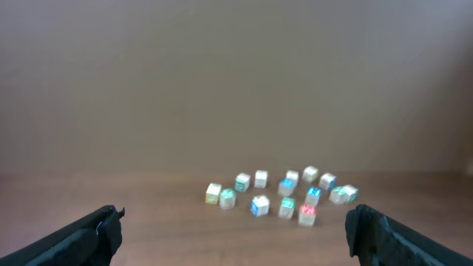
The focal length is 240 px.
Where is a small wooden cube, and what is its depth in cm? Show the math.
Location: (214, 188)
Edges: (210, 203), (215, 183)
Apparent size = sqrt((215 - 210)^2 + (203 - 183)^2) = 21 px
True size: about 4.7 cm
Depth = focal length * true size / apparent size = 240 * 4.7 / 21 = 53.7 cm
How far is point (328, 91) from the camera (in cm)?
67.4
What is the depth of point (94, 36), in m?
0.516
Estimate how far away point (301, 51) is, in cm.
61.5
